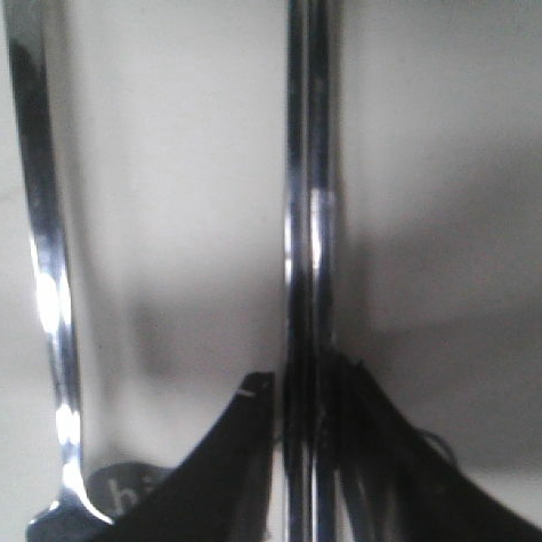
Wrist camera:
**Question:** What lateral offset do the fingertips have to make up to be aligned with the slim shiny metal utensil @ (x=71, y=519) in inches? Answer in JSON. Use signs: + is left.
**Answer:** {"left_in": 2.2}

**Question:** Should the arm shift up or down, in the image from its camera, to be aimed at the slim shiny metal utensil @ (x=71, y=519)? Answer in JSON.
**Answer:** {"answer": "down"}

